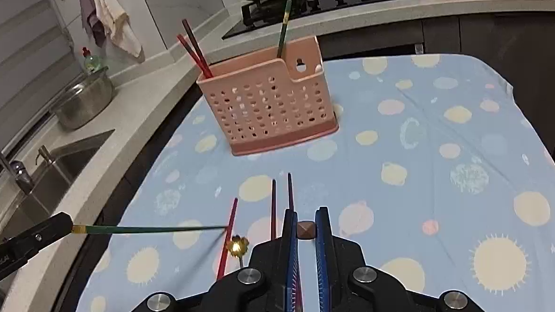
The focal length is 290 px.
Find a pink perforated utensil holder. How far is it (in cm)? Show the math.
Location: (267, 103)
Opposite edges: (214, 114), (326, 83)
Apparent span = √((326 − 214)² + (114 − 83)²) = 116 px
Real span ≈ 17.7 cm
Distance = focal length × real span / apparent span = 290 × 17.7 / 116 = 44.2 cm
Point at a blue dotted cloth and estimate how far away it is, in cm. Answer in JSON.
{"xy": [435, 173], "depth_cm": 34.6}
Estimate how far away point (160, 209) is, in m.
0.426
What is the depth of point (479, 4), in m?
0.669
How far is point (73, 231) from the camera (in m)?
0.178
